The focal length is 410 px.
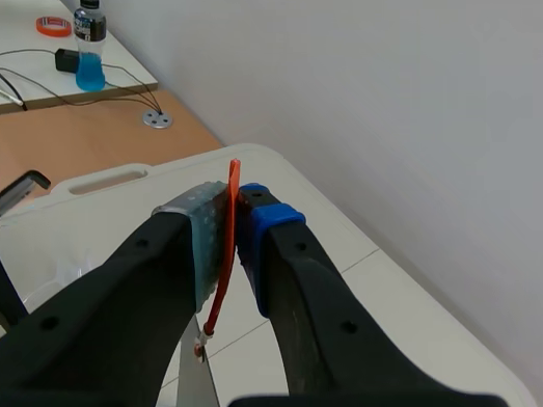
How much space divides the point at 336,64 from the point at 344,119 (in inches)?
3.80

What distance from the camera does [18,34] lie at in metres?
1.074

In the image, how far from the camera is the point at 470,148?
58.0 cm

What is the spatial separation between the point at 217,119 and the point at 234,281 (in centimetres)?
60.3

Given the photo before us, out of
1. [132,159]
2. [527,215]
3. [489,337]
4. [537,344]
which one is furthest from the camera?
[132,159]

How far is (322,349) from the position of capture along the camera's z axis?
0.204 ft

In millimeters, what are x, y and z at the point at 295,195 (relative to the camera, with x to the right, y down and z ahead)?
(36, -12, 613)

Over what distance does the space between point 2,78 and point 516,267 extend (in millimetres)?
1110

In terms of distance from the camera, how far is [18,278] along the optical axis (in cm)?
40.7

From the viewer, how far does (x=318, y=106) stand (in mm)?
757

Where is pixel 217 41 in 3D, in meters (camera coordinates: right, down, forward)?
(-0.121, -0.363, 0.894)

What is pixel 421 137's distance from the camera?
63.1cm

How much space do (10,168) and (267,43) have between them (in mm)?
553

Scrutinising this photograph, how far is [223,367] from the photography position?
1.335ft

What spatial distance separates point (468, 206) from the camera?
24.09 inches

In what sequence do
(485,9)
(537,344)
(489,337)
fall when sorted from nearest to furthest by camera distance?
(485,9), (537,344), (489,337)

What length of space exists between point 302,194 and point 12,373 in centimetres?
56.9

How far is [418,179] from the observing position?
25.87 inches

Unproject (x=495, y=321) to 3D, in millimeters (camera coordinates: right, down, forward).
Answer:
(357, 188, 645)

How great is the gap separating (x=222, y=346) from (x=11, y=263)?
0.762 ft

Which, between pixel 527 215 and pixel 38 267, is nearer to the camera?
pixel 38 267

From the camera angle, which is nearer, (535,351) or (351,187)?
(535,351)

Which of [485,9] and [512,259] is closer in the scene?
[485,9]
